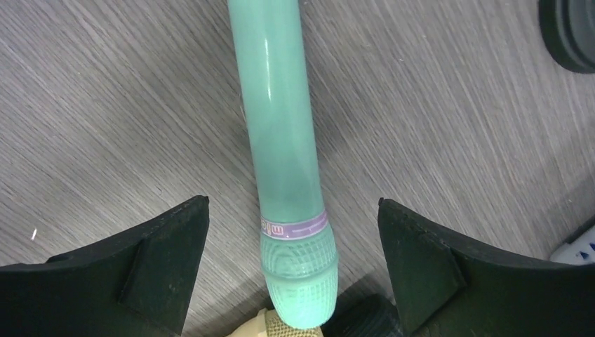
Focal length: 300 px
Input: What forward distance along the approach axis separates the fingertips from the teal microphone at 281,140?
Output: 0.02 m in the pointing direction.
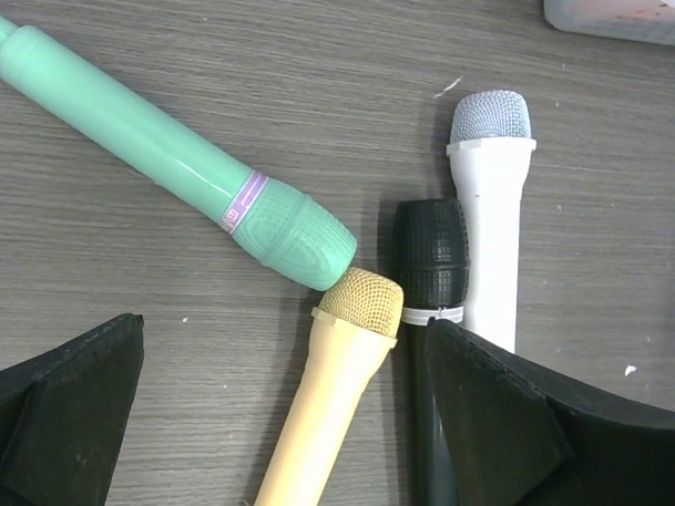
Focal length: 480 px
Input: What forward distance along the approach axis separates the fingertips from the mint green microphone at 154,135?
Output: 0.12 m in the pointing direction.
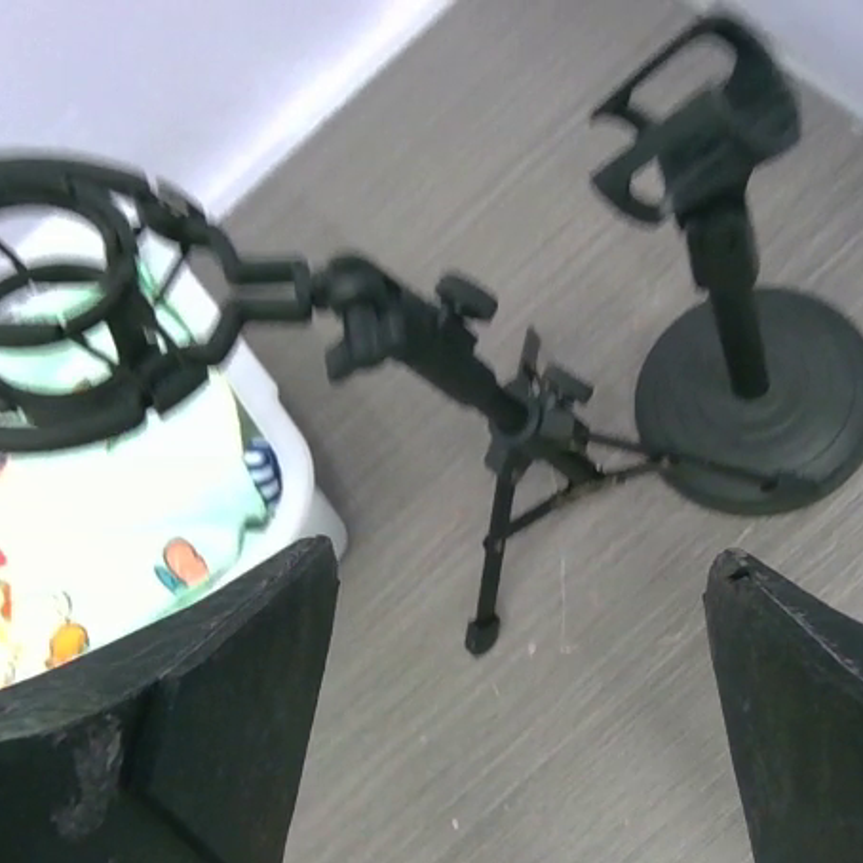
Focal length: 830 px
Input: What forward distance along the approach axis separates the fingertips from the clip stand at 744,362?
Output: 0.17 m in the pointing direction.
